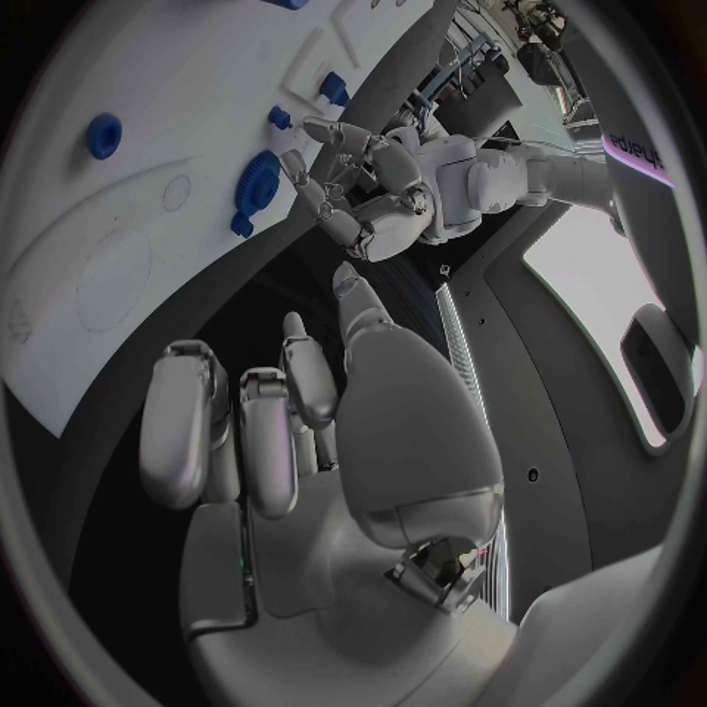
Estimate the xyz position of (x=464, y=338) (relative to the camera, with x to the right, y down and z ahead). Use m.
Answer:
(1.310, -0.131, 2.004)

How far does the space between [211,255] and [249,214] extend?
0.06 metres

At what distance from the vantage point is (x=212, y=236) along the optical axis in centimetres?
16.6

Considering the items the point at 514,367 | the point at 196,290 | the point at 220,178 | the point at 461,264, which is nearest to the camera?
the point at 220,178

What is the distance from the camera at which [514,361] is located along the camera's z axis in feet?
4.50

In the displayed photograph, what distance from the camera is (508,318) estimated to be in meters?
1.56

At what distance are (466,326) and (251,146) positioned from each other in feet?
7.84

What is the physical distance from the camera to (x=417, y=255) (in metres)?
2.49

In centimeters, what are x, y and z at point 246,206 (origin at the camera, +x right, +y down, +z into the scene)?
(-10.5, -12.2, 17.1)

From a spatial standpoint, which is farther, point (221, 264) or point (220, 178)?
point (221, 264)

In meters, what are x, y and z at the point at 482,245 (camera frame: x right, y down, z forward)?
(1.861, -1.189, 2.229)

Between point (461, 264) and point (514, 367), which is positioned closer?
point (514, 367)

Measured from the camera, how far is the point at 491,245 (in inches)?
81.69

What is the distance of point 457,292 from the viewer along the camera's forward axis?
2363 mm

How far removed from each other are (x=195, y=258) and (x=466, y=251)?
3009mm

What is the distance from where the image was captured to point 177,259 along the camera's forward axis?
5.23 inches

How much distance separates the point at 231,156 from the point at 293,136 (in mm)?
92

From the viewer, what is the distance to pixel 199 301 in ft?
0.74

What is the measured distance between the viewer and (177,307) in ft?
0.58

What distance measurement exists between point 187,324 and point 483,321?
7.665 ft

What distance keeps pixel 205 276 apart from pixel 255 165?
12.9 cm

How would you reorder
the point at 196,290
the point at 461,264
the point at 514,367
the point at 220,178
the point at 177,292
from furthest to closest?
the point at 461,264 > the point at 514,367 > the point at 196,290 > the point at 177,292 > the point at 220,178
